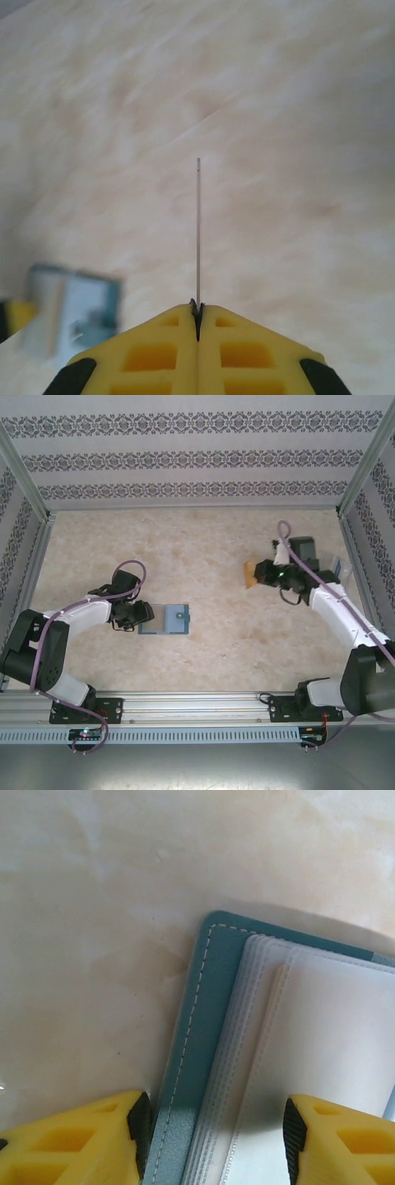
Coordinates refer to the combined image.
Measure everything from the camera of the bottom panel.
estimated 3D distance, the card holder at (203, 1037) to the point at (82, 1103) ... 3.7 cm.
estimated 3D distance, the point at (254, 1071) to the point at (215, 1170) ... 3.5 cm.
estimated 3D distance, the point at (193, 1052) to the point at (140, 866) ... 5.0 cm.
estimated 3D distance, the point at (318, 1095) to the point at (212, 1040) ... 4.1 cm.
camera depth of the card holder at (203, 1037) ... 8.9 cm.
